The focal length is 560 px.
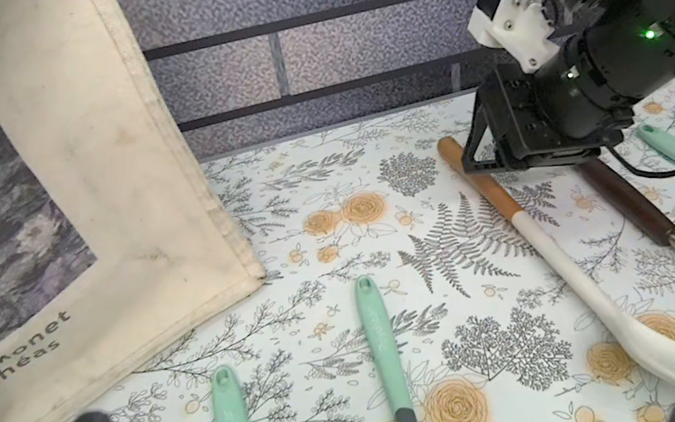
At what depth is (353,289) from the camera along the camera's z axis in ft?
1.48

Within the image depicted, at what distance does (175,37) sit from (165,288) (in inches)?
10.00

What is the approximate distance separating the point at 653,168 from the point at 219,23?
0.44m

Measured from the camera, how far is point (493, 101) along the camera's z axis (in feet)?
1.27

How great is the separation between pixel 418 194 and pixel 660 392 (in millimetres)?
238

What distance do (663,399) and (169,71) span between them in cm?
50.2

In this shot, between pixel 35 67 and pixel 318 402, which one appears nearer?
pixel 35 67

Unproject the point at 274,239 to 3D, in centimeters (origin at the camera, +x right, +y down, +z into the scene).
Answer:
(-5.3, 1.9, 50.4)

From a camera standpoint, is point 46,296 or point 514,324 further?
point 514,324

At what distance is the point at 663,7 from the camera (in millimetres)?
274

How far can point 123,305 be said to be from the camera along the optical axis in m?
0.42

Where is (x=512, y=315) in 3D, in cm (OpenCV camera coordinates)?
(12.8, 6.8, 40.9)

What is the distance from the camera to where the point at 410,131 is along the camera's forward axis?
58.8 centimetres

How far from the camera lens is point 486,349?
15.54 inches

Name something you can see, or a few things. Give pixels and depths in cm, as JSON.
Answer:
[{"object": "spatula", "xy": [563, 255], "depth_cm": 42.3}]

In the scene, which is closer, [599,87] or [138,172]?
[599,87]

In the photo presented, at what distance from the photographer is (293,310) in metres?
0.45

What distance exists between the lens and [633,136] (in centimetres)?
52.7
